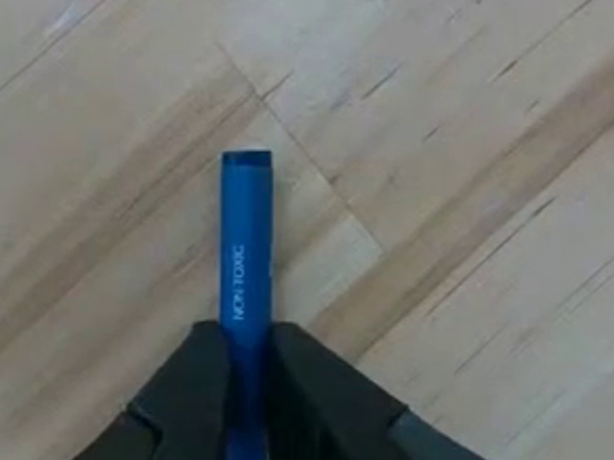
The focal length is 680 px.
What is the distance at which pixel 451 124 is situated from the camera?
0.348 ft

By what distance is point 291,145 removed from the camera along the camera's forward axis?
0.328 feet

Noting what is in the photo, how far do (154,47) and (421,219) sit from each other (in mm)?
47

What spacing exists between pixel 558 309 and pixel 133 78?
0.07 metres

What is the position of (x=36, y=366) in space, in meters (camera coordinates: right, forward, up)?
(-0.039, 0.094, -0.020)

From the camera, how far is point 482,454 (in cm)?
11.4

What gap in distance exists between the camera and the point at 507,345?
0.11m

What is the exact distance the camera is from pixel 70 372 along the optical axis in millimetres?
95

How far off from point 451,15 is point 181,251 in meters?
0.05

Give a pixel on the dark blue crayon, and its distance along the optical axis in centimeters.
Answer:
[242, 257], 9.5 centimeters

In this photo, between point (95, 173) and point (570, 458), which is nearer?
point (95, 173)

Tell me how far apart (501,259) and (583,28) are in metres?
0.04

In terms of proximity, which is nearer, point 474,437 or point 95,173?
point 95,173

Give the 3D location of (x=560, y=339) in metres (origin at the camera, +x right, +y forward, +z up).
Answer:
(0.039, 0.115, -0.017)

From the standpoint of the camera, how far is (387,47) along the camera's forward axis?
102mm

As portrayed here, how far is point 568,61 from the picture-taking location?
110mm

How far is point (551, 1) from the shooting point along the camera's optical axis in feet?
0.35
